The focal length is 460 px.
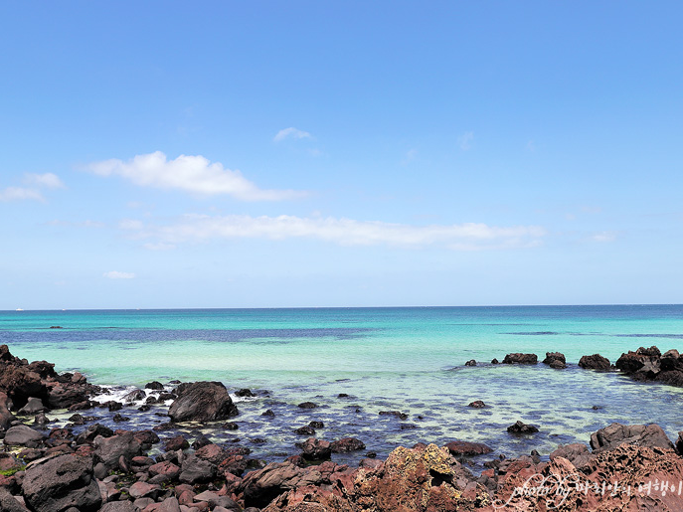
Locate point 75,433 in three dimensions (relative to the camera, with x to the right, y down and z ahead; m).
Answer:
(-9.71, 6.52, 17.09)

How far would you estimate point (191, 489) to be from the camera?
1113 cm

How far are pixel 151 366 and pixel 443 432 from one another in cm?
2855

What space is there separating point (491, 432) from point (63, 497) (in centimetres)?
1311

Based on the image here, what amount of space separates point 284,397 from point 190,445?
8881 mm

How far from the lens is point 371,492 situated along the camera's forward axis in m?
6.98

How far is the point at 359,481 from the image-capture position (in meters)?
7.16

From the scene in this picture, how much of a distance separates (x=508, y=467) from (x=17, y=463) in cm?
1347

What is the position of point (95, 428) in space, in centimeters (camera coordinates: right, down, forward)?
(-843, 597, 1609)

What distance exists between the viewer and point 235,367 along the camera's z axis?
36479 millimetres

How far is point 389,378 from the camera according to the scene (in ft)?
97.8

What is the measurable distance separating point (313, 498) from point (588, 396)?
70.1 feet

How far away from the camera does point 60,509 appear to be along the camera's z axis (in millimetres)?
9353

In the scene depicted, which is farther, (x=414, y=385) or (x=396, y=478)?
(x=414, y=385)

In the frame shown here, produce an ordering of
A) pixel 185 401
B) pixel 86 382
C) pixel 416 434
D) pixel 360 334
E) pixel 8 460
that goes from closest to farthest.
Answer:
pixel 8 460
pixel 416 434
pixel 185 401
pixel 86 382
pixel 360 334

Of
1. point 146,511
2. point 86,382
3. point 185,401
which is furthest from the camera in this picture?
point 86,382

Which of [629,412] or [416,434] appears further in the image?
[629,412]

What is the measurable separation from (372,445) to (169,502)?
7258 millimetres

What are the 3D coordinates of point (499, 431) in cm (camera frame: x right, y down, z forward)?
(571, 637, 1658)

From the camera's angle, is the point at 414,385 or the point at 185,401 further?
the point at 414,385

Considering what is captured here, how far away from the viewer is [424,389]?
25632 mm

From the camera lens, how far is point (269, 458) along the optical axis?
13968mm

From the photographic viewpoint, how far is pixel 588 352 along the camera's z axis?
45948mm
